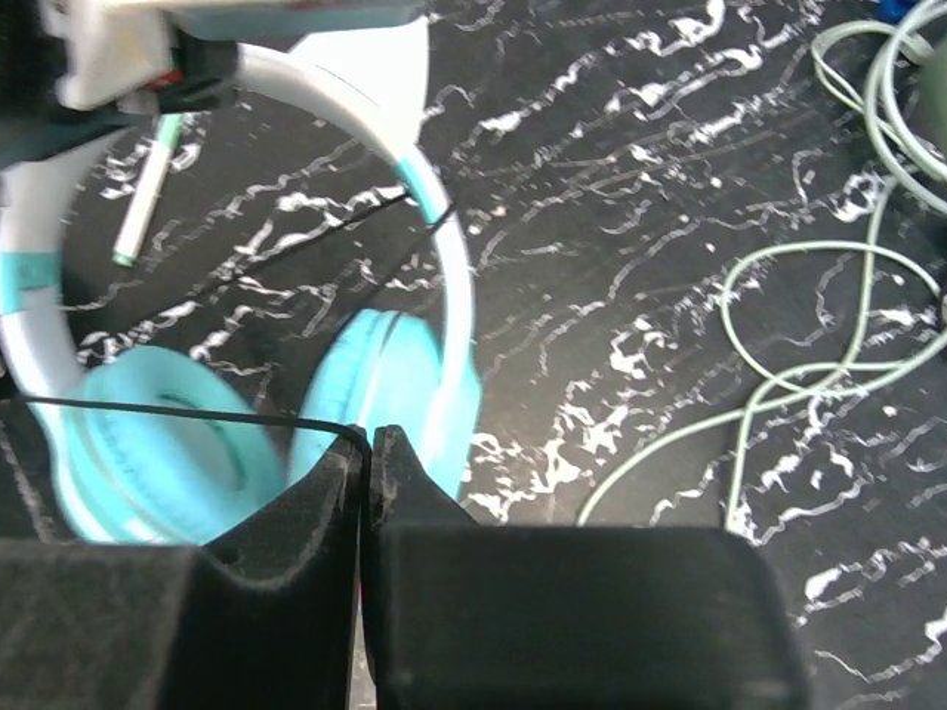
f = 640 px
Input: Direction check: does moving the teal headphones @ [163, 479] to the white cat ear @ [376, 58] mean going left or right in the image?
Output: Right
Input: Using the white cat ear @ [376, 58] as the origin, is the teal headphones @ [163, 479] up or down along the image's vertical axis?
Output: Down
